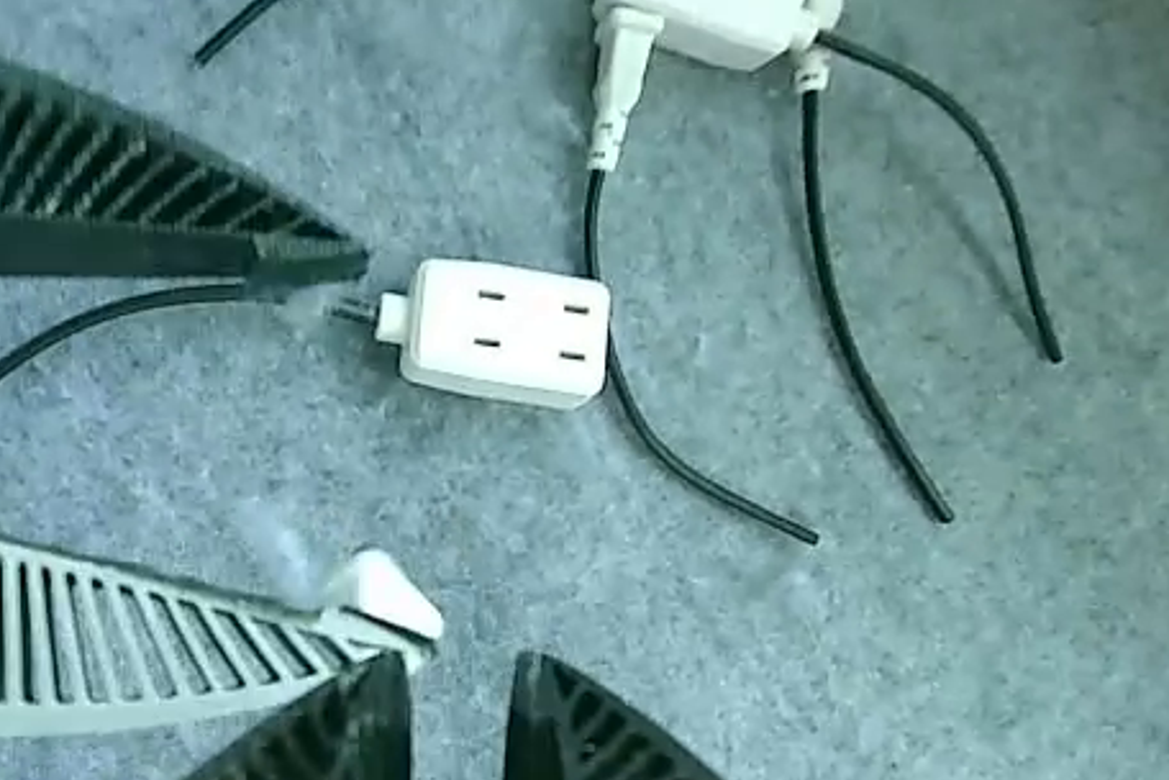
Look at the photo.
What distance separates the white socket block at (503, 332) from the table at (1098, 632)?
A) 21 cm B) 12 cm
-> A) 21 cm
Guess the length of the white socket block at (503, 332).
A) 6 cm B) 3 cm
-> A) 6 cm
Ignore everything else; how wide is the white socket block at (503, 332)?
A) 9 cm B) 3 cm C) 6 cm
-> B) 3 cm
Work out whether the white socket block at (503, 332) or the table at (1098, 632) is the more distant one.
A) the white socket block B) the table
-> B) the table
